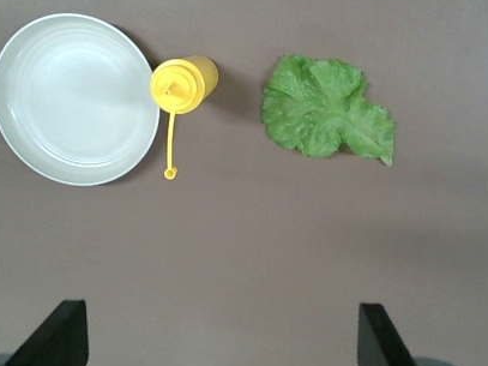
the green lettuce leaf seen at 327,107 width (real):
5.8in
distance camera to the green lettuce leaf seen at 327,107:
20.7in
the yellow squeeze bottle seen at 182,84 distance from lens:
15.3in
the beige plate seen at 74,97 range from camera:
21.6in
